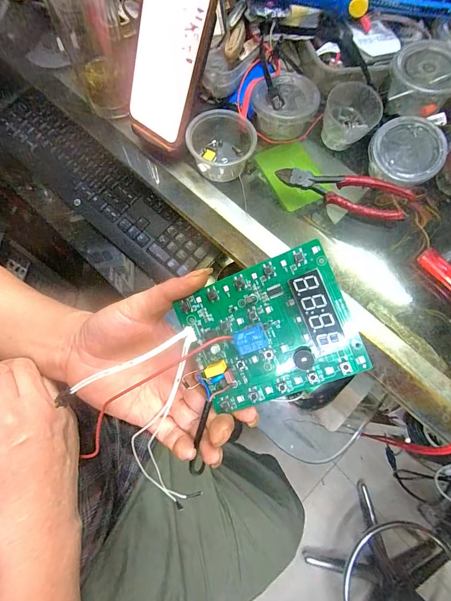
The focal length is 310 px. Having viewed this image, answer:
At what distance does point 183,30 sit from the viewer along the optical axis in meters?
0.29

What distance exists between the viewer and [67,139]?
1.643ft

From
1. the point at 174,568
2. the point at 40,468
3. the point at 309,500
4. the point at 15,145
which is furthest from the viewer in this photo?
the point at 309,500

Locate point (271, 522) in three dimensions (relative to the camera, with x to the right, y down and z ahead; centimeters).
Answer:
(7.2, 34.4, 47.3)

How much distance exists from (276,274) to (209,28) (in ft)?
0.82

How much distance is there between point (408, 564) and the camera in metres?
0.90

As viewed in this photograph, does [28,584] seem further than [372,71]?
No

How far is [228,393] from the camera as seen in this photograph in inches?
8.70

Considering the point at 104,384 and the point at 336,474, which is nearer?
the point at 104,384

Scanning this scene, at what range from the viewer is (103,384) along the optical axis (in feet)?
0.81

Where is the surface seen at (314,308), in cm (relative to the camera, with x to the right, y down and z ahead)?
(5.5, 0.5, 19.0)

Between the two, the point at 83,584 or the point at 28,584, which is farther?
the point at 83,584

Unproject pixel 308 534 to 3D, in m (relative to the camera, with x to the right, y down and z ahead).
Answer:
(0.268, 0.754, 0.986)

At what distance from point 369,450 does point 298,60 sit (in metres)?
1.09

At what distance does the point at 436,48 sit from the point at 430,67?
0.03 metres

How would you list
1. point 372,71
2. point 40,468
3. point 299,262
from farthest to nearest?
point 372,71
point 40,468
point 299,262

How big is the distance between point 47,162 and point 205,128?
289 mm

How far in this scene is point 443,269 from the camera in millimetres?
339

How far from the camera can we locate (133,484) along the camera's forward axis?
0.42m

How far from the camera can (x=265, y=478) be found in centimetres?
52.4

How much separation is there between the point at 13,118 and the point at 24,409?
1.715 feet

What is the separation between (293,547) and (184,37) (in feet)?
2.24

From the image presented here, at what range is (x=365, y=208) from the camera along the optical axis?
1.156 feet
